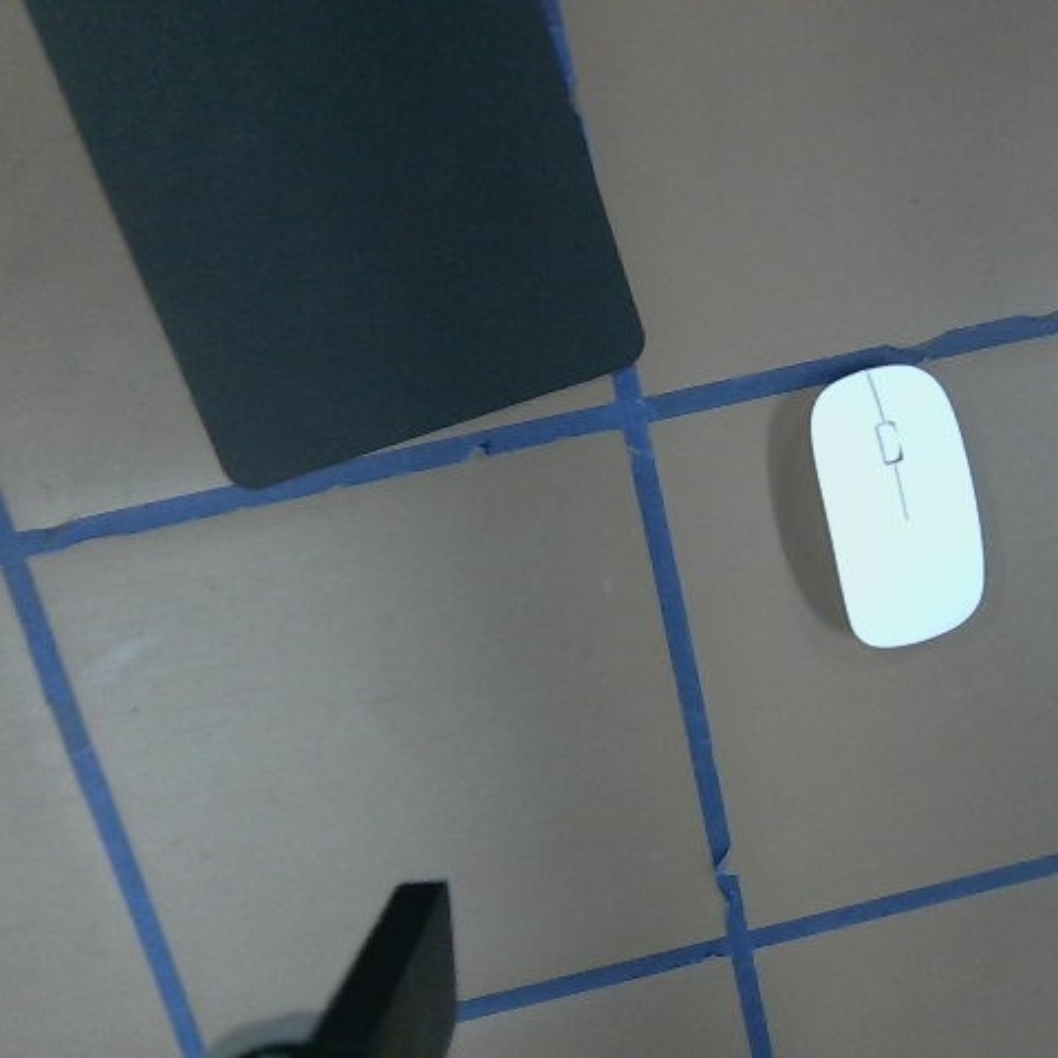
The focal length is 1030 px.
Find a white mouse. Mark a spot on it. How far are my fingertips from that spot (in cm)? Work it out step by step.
Where the fingertips would meet: pixel (756, 898), depth ≈ 16.0 cm
White mouse: pixel (889, 450), depth ≈ 38.8 cm
Forward = object depth - fingertip depth = 38.8 - 16.0 = 22.8 cm
Right of the fingertips ≈ 6.7 cm
Down from the fingertips ≈ -8.7 cm
Total distance = √(forward² + right² + down²) = √(22.8² + 6.7² + (-8.7)²) = 25.3 cm
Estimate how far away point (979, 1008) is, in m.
0.480
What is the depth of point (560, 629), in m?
0.414
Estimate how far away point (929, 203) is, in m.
0.390
